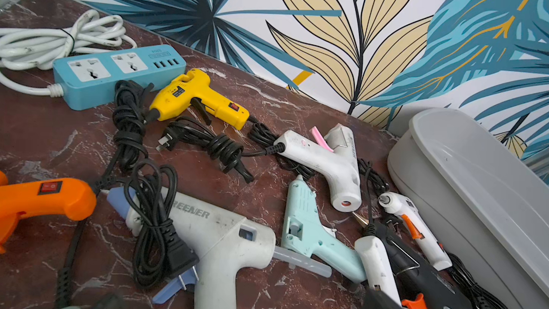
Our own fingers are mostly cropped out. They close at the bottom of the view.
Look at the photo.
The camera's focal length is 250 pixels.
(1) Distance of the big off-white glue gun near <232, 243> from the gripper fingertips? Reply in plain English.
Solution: The gap is 140 mm.
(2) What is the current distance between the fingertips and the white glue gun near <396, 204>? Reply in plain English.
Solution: Around 355 mm, I'd say.
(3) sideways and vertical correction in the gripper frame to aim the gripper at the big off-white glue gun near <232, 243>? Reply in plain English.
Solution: Go 9 mm left and 82 mm down.
